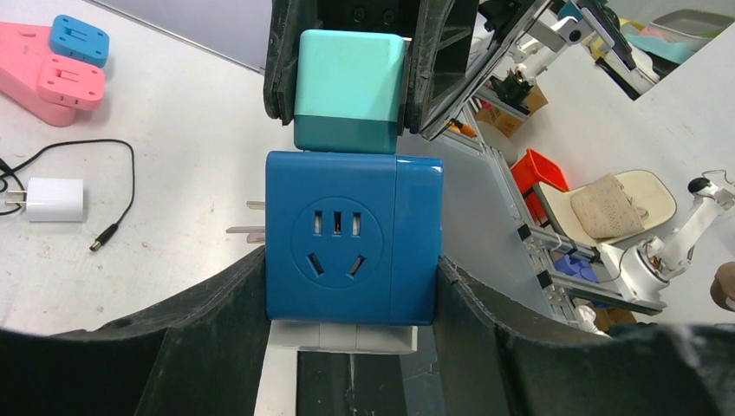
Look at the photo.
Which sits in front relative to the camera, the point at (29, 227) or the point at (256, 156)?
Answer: point at (29, 227)
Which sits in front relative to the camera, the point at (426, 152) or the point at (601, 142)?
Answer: point at (426, 152)
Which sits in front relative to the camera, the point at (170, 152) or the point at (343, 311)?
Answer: point at (343, 311)
